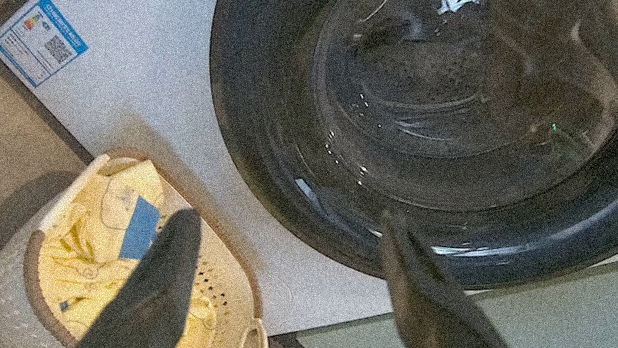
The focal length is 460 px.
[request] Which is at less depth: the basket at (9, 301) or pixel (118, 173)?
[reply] the basket at (9, 301)
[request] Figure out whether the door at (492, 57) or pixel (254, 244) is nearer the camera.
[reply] the door at (492, 57)
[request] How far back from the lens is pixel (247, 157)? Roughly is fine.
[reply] 509 mm
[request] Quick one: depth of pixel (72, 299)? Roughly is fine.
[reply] 508 mm
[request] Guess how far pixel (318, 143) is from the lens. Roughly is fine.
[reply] 513 mm
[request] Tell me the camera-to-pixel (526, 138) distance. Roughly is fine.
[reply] 493 mm
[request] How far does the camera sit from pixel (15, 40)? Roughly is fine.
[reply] 525 mm
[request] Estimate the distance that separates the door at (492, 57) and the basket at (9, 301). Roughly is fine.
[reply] 502 mm
